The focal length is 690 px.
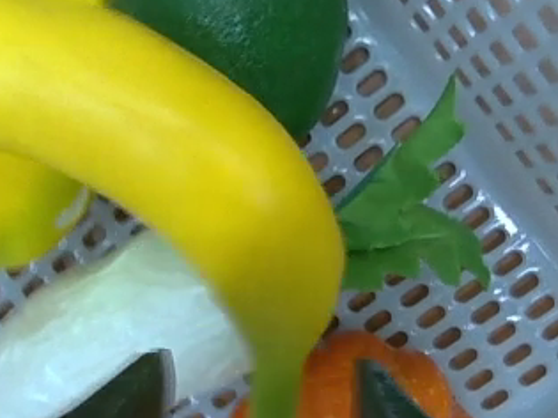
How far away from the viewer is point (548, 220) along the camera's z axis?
0.721ft

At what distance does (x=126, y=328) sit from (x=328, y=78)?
0.090 meters

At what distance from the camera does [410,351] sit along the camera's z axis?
0.229 meters

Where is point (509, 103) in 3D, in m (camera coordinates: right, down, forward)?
(0.064, -0.029, 0.193)

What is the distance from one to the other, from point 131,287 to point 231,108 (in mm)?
75

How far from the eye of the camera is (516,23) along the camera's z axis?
166mm

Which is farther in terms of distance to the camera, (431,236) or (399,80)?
(399,80)

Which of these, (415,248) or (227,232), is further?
(415,248)

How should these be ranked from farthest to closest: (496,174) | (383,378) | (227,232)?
1. (496,174)
2. (227,232)
3. (383,378)

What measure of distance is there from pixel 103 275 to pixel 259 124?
0.260 ft

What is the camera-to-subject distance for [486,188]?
0.748 feet

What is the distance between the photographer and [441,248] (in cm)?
21.1

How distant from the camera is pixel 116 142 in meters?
0.140

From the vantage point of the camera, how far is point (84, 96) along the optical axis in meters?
0.138

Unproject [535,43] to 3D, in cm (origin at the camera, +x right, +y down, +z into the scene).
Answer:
(6.1, -3.9, 16.4)

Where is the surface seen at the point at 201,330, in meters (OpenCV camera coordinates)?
(-0.022, 0.035, 0.196)

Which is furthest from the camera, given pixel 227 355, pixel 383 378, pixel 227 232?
pixel 227 355

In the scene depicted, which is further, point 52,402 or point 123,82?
point 52,402

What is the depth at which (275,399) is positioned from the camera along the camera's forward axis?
0.186 metres

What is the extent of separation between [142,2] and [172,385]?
106mm

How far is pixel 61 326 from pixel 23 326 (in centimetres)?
1.5

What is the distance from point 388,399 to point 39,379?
0.124 meters

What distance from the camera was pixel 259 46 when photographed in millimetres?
176
